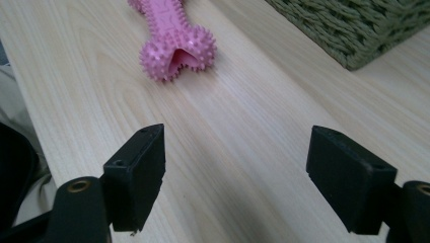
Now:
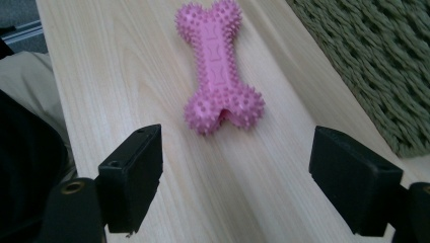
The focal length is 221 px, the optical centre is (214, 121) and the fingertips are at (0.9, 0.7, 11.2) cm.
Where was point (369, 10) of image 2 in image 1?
out of view
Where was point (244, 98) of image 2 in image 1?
[194, 34]
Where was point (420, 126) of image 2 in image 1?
[355, 28]
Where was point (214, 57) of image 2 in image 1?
[163, 9]
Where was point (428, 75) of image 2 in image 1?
out of view
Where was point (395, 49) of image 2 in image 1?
out of view
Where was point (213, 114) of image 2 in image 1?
[166, 53]
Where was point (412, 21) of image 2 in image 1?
out of view
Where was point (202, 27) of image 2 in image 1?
out of view
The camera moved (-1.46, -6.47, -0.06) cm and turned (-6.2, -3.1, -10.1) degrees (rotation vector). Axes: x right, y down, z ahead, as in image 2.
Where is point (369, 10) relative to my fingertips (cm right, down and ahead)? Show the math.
In image 1: out of view, so can't triangulate
Depth by eye ~ 14.5 cm
Right of the camera ~ 10.3 cm
Down from the camera ~ -7.4 cm
Offset = (right, down, depth) - fingertips = (10.3, -7.4, 14.5) - (0.9, 0.7, 11.2) = (9.4, -8.1, 3.3) cm
Between the fingers? no
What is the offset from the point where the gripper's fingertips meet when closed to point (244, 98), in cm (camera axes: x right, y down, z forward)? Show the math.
In image 1: (194, 34)
Lens distortion: small
With the camera's turn undone = (194, 34) rotated by (6.2, 3.1, 10.1) degrees = (224, 4)
Disparity in y = 4 - 98 = -94 px
Pixels from centre = 4 - 121 = -117 px
Depth = (focal length * move down - pixels from centre * move ahead) / disparity = (221 * (-6.47) - (-117) * (-0.06)) / (-94) = (-1429.87 - 7.02) / (-94) = -1436.89 / (-94) = 15.3 cm
Right of the camera = (x - centre x) * depth / focal length = (244 - 214) * 15.3 / 221 = 2.1 cm
Down from the camera = (y - centre y) * depth / focal length = (98 - 121) * 15.3 / 221 = -1.6 cm
Offset = (right, down, depth) - fingertips = (2.1, -1.6, 15.3) - (0.9, 0.7, 11.2) = (1.2, -2.3, 4.1) cm
Between the fingers? no
